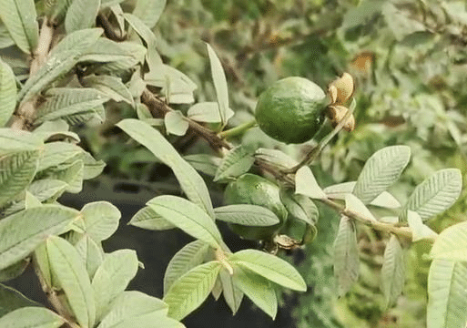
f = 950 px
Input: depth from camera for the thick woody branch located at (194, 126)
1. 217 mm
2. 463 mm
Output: 2
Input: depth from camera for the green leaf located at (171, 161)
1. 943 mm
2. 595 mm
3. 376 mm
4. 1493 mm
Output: 3
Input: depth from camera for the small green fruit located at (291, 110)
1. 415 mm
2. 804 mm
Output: 1
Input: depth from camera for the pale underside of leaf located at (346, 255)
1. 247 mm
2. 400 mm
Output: 2
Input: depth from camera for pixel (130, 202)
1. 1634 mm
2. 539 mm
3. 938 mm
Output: 2
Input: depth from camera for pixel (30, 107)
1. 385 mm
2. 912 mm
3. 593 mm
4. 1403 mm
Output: 1
